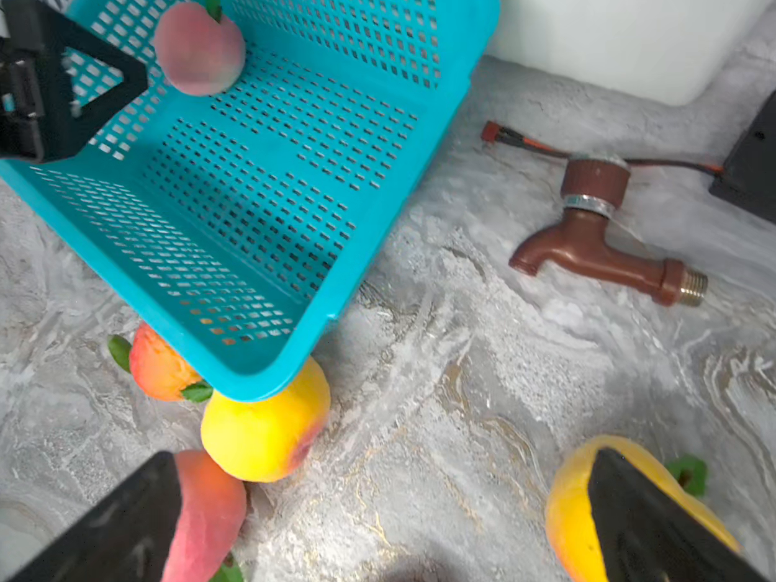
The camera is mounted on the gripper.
Input: In a top-to-bottom list of what's in the photo, would the pink peach be placed ahead of the brown tap?
Output: yes
Input: Which of the pink peach or the brown tap has the larger y coordinate if y increases downward in the image?
Output: the brown tap
Input: Would an arrow drawn from the gripper pointing toward the brown tap aim to the right or left?
Output: right
Input: If I flick the brown tap sideways toward whichever left-or-right border of the image is farthest, does it go right or left?
Output: left
